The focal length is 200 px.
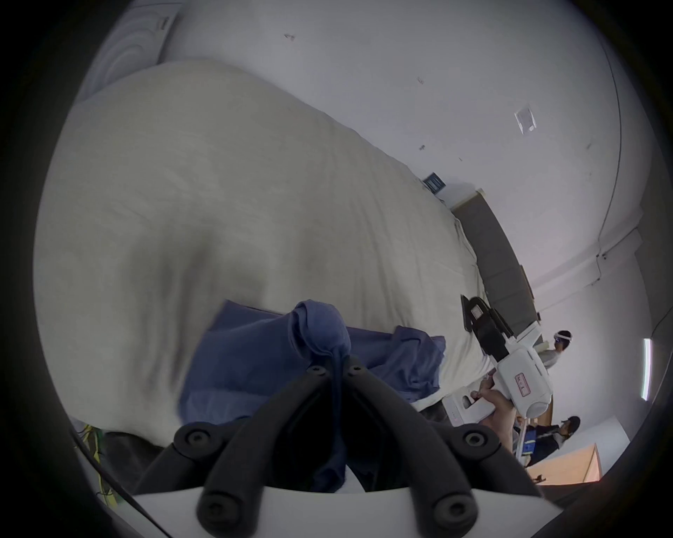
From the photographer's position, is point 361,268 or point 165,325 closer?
point 165,325

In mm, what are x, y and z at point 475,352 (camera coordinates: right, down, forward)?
(593, 355, 671)

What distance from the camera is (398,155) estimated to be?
1082 millimetres

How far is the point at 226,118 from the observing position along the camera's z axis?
0.344m

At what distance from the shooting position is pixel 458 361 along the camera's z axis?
54.2 cm

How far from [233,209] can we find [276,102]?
1.855 ft

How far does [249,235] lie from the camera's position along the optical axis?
283mm

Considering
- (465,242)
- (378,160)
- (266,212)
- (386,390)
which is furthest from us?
(465,242)

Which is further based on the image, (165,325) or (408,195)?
(408,195)

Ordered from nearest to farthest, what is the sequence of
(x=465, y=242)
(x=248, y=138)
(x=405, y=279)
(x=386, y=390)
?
(x=386, y=390) < (x=248, y=138) < (x=405, y=279) < (x=465, y=242)

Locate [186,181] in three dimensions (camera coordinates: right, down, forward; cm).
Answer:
(-24.2, -14.2, 24.1)

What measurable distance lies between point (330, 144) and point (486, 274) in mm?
1145

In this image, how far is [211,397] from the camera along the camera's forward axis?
0.155 m

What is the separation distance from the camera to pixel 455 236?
1.064m

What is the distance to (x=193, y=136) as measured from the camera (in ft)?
0.886

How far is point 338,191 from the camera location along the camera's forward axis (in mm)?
479

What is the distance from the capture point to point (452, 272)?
2.569 feet

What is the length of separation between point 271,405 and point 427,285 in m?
0.602

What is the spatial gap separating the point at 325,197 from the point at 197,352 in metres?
0.392

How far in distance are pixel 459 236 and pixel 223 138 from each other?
127.5 centimetres

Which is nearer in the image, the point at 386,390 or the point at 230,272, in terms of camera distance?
the point at 386,390

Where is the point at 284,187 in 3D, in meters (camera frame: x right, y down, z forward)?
(-0.106, -0.164, 0.368)

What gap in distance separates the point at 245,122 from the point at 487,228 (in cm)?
144.6
